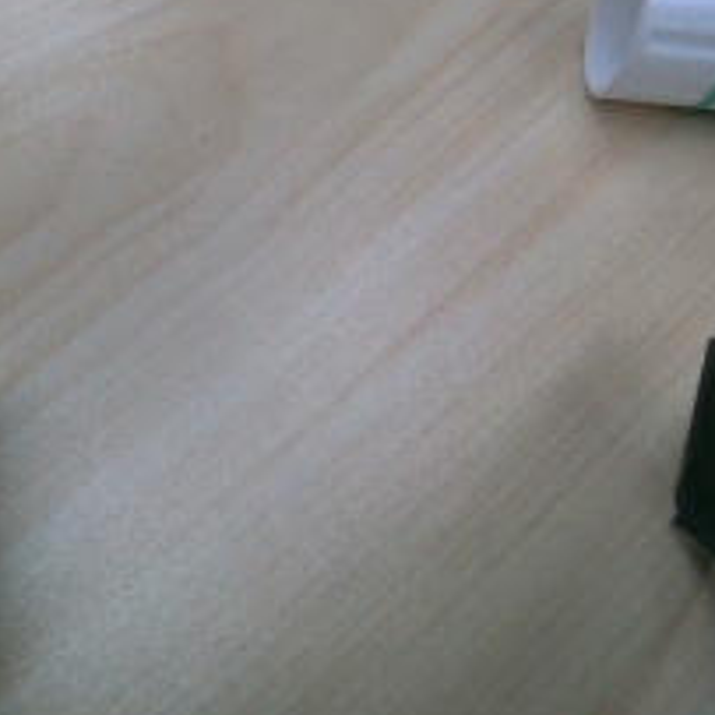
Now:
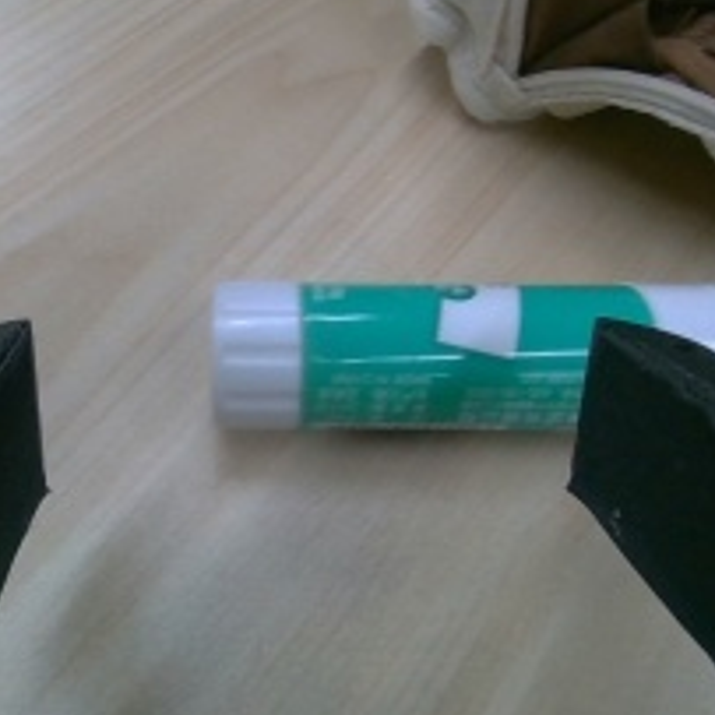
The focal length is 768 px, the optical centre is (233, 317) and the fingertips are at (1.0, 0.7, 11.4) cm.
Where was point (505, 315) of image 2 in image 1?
out of view
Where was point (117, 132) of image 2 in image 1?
out of view
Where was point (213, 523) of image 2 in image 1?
[593, 192]
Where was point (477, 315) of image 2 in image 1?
out of view
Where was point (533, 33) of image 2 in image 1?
out of view
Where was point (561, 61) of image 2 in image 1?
out of view
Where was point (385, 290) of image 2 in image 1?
out of view
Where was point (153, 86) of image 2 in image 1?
out of view
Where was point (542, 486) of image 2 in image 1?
out of view
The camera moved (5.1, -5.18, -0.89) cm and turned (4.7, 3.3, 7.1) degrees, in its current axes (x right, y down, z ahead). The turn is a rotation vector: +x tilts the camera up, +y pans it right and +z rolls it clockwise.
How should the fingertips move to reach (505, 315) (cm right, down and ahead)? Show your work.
Same point in image 1: out of view, so can't triangulate
Depth by eye ~ 12.6 cm
Right of the camera = (x - centre x) * depth / focal length = (505 - 233) * 12.6 / 768 = 4.5 cm
Down from the camera = (y - centre y) * depth / focal length = (315 - 317) * 12.6 / 768 = 0.0 cm
From the fingertips = (right, down, depth) - fingertips = (4.5, 0.0, 12.6) - (1.0, 0.7, 11.4) = (3.5, -0.7, 1.2) cm
Would closing now pinch that exact spot? maybe
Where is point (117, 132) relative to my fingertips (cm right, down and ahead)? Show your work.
Same point in image 1: out of view, so can't triangulate
Depth by eye ~ 18.3 cm
Right of the camera = (x - centre x) * depth / focal length = (117 - 233) * 18.3 / 768 = -2.8 cm
Down from the camera = (y - centre y) * depth / focal length = (132 - 317) * 18.3 / 768 = -4.4 cm
From the fingertips = (right, down, depth) - fingertips = (-2.8, -4.4, 18.3) - (1.0, 0.7, 11.4) = (-3.8, -5.1, 6.9) cm
Would closing now pinch that exact spot? no
